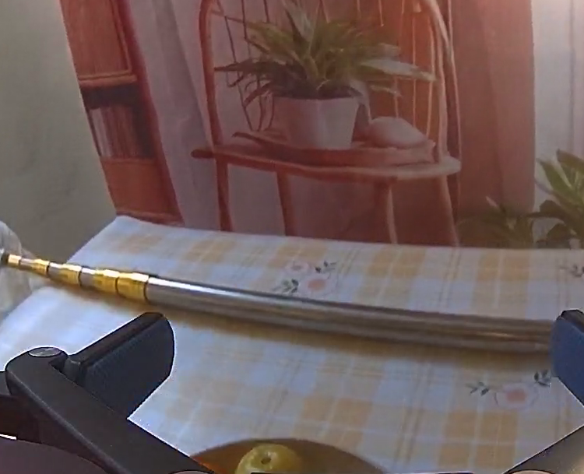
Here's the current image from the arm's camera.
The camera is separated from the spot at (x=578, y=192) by 745 mm.
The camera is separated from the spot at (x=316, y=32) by 799 mm.
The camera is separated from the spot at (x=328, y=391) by 434 mm.
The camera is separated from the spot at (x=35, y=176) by 1341 mm.
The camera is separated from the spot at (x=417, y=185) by 861 mm.
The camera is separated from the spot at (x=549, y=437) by 349 mm.
